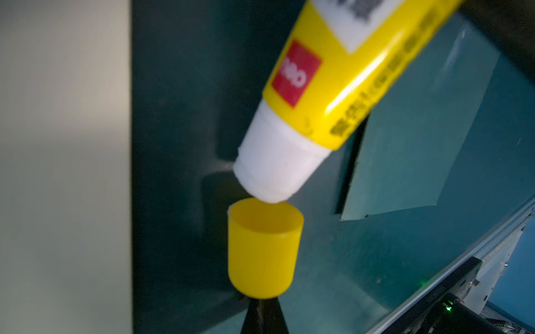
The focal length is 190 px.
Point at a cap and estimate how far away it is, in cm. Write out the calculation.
Pixel: (275, 146)
Edges: (246, 191), (293, 129)
Size in the image = √((293 - 246)² + (191 - 129)²) = 78 px
Actual size ≈ 2.3 cm
Depth = focal length · actual size / size in the image = 190 · 2.3 / 78 = 5.6 cm
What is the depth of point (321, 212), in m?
0.10
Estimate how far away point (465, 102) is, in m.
0.12
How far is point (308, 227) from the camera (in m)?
0.10
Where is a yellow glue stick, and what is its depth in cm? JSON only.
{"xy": [315, 91], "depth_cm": 4.6}
